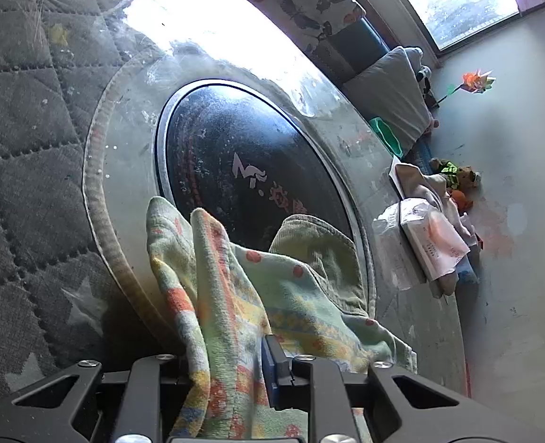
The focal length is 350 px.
the spot at (474, 372) range from camera	146.3 centimeters.
the spot at (515, 84) distance from viewpoint	198.5 centimeters.
less depth (the spot at (159, 297) vs the spot at (195, 162))	The spot at (159, 297).
the spot at (325, 127) camera range	43.6 centimeters.
